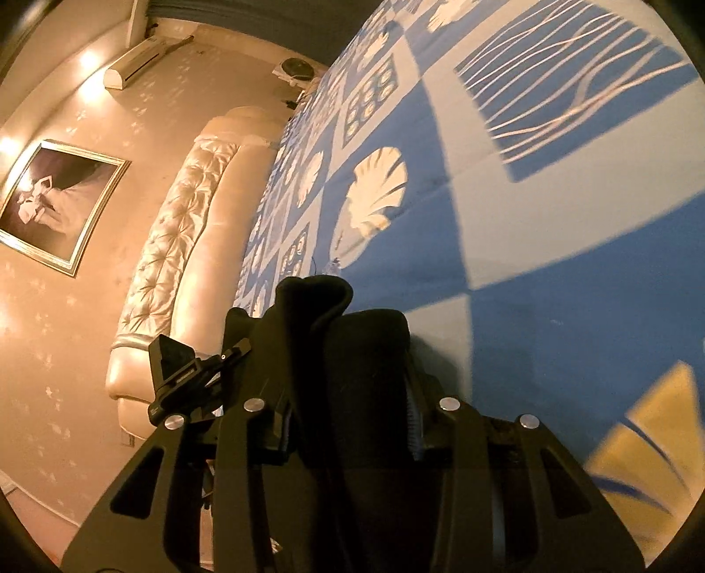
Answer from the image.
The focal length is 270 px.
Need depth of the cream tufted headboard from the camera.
43.2 in
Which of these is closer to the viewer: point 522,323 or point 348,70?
point 522,323
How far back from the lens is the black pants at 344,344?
4.0 in
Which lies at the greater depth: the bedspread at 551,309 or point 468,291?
point 468,291
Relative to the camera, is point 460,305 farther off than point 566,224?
yes
